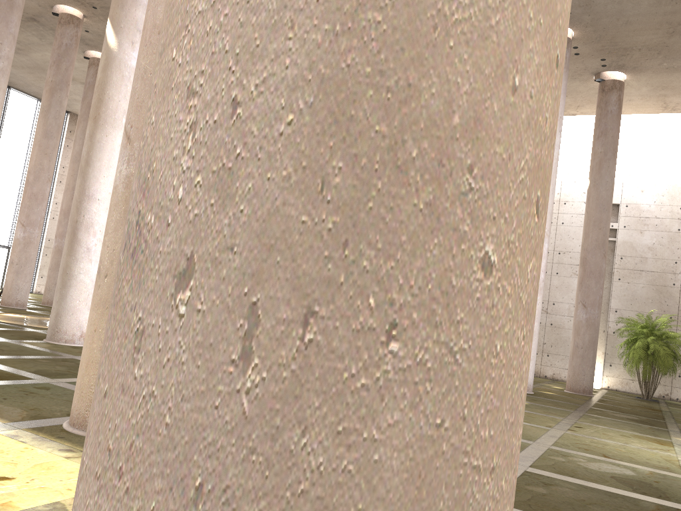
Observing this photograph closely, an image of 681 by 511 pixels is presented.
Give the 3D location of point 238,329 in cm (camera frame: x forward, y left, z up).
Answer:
(80, 14, -10)

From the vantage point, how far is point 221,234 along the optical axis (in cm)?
82

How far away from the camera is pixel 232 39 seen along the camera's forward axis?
869 mm

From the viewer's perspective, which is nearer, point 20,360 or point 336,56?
point 336,56

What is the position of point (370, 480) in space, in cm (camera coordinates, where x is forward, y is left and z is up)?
(78, -4, -30)

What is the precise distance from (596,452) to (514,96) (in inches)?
345

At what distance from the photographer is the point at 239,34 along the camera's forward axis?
0.86 m

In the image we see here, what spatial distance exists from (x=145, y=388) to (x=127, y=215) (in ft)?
1.08

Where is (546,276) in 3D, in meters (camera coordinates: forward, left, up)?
(24.50, -8.55, -0.87)

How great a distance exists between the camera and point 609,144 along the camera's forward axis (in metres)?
19.2

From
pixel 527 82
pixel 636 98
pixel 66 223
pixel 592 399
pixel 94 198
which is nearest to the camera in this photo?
pixel 527 82

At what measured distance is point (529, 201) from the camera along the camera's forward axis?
3.09ft

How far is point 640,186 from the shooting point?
2342 cm

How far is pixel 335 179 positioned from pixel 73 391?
736cm

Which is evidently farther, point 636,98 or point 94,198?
point 636,98

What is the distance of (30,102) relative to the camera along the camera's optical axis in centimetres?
3156

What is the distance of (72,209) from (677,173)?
2160 cm

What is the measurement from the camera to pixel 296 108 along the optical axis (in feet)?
2.69

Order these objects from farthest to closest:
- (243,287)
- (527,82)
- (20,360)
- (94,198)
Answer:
1. (94,198)
2. (20,360)
3. (527,82)
4. (243,287)

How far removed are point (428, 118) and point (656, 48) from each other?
20.0 m

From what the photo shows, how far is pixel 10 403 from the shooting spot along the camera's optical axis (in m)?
6.08

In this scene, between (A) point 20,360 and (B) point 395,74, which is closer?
(B) point 395,74

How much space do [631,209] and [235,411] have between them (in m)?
25.6
